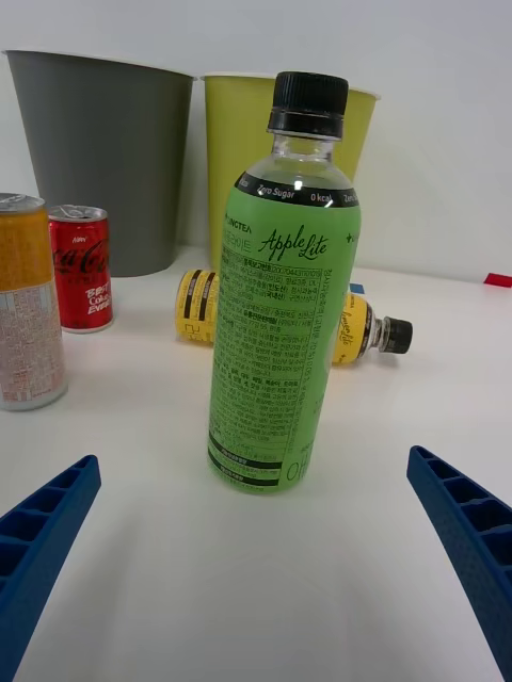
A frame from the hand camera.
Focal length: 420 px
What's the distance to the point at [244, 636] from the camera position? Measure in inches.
Looks like 6.8 in.
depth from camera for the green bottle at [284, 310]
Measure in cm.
It's about 18.1 cm away.
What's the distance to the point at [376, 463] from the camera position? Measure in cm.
I'd say 27.4 cm.
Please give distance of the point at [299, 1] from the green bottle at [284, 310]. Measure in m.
The distance is about 0.522 m.
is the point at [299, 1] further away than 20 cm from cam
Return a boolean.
true
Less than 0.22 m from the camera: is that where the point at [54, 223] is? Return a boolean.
false
